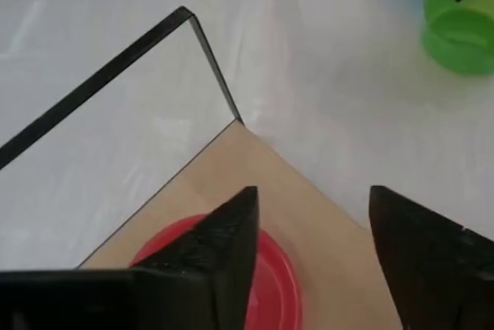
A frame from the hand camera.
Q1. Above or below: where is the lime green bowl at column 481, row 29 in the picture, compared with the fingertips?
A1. In the picture, the lime green bowl at column 481, row 29 is above the fingertips.

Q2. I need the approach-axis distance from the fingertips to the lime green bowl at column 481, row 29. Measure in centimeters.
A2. Close to 32.3 centimeters.

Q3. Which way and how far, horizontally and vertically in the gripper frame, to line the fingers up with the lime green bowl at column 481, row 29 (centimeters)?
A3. In the tool frame, pointing the fingers straight at the lime green bowl at column 481, row 29 calls for a shift of 22.0 centimeters right and 4.5 centimeters up.

